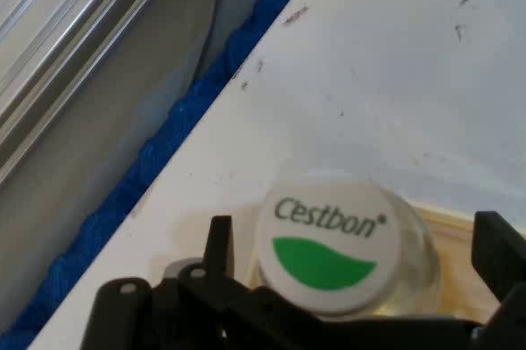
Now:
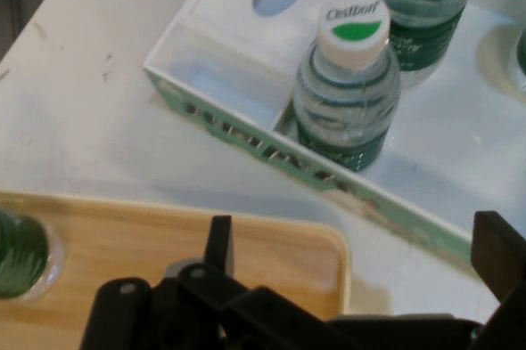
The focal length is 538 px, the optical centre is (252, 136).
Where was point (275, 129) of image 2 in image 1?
out of view
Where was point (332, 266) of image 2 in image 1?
out of view
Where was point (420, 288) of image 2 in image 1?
out of view
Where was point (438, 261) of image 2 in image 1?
out of view
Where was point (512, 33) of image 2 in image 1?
out of view
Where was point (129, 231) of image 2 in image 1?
hidden
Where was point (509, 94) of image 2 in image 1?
out of view
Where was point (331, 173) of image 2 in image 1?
out of view
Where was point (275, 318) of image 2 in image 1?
on the gripper
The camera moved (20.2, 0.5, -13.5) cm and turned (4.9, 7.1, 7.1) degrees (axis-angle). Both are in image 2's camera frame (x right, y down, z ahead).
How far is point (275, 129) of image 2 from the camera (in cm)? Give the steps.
In image 1: out of view, so can't triangulate
Depth ≈ 35.6 cm
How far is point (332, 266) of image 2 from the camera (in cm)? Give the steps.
In image 1: out of view, so can't triangulate
Depth ≈ 39.2 cm
